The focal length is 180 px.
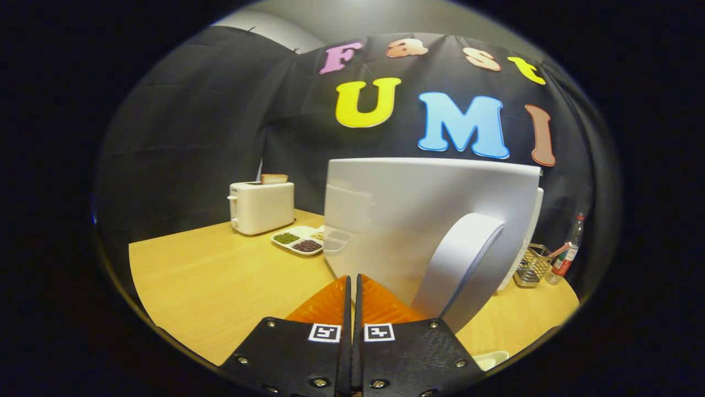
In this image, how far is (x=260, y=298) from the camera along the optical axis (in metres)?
0.226

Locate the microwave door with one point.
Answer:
[407,220]

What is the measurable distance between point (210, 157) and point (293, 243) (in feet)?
2.049

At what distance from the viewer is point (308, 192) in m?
0.794

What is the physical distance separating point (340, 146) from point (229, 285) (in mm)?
664

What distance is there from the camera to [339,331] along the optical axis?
6.4cm

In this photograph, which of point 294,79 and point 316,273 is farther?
point 294,79

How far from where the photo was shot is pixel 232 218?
1.429 feet

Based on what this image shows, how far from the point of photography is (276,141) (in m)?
0.820

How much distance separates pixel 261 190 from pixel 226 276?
0.288 meters

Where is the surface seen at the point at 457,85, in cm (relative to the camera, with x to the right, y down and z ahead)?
(39.1, -53.5, 46.4)

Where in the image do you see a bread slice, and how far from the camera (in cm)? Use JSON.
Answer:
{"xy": [274, 178], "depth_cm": 51.7}

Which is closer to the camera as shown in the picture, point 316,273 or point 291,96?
point 316,273

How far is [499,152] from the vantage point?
445 mm

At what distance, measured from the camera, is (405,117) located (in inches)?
22.72

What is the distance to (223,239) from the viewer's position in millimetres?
413

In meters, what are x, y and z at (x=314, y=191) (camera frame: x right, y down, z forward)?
(-0.188, -0.071, 0.781)

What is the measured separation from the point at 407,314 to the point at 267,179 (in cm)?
53.2

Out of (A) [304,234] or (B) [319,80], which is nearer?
(A) [304,234]
